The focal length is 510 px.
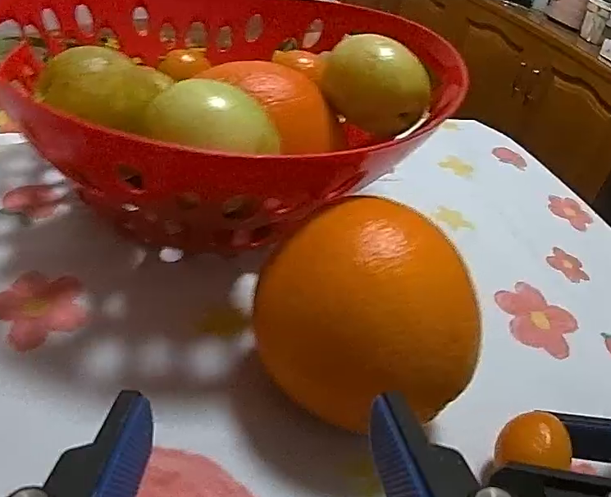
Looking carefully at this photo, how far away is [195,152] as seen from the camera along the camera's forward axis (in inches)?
5.80

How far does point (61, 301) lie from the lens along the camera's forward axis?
20.3 cm

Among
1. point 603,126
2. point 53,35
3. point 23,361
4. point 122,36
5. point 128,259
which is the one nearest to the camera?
point 23,361

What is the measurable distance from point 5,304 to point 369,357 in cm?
15.8

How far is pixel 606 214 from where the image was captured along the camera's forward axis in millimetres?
1396

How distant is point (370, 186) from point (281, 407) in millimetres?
178

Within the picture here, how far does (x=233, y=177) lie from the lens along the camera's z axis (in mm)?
160

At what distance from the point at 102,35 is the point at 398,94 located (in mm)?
199

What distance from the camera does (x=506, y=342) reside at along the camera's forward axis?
245 mm

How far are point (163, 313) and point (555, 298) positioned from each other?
0.230 metres

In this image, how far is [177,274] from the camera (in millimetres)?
231

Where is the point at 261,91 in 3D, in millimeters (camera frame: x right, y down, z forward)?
(-20, -73, 226)

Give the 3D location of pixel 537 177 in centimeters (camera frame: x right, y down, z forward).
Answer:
(20.5, -6.3, 40.9)

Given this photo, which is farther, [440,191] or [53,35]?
[440,191]

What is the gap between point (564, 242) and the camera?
0.338 m

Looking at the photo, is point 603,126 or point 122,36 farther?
point 603,126

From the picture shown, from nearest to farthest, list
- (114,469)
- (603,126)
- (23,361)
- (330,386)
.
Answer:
(114,469)
(330,386)
(23,361)
(603,126)

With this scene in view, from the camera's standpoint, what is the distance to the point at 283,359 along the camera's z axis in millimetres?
161

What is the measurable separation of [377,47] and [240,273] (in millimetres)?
129

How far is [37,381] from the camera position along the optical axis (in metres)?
0.171

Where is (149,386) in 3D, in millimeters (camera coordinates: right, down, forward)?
(-60, 53, 183)

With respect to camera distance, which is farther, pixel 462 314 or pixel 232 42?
pixel 232 42

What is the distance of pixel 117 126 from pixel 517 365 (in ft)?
0.712
